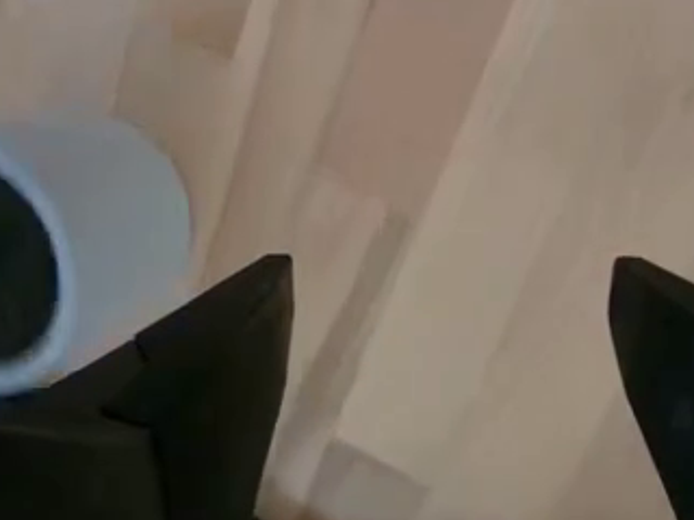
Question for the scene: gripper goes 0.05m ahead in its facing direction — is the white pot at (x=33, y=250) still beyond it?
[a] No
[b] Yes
[b] Yes

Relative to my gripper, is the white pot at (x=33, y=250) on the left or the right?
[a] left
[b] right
[a] left

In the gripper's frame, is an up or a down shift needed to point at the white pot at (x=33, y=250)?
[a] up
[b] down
[b] down

